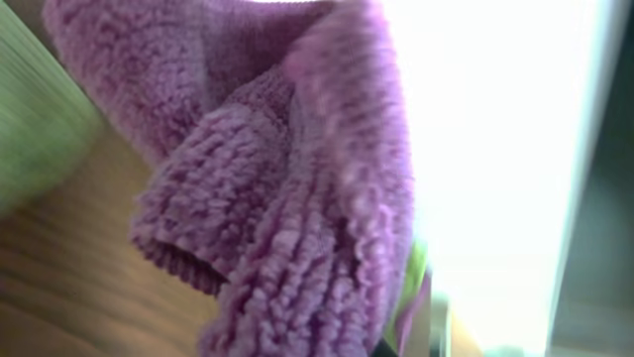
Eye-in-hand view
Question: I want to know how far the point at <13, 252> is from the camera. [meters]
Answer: 0.197 meters

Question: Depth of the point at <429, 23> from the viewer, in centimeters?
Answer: 39.2 centimeters

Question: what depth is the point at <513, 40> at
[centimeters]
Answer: 39.2 centimeters

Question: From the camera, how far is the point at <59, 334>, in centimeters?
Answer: 21.3 centimeters

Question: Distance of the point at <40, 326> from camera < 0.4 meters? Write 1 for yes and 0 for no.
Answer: 1

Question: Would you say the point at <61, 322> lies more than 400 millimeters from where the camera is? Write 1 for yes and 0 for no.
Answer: 0

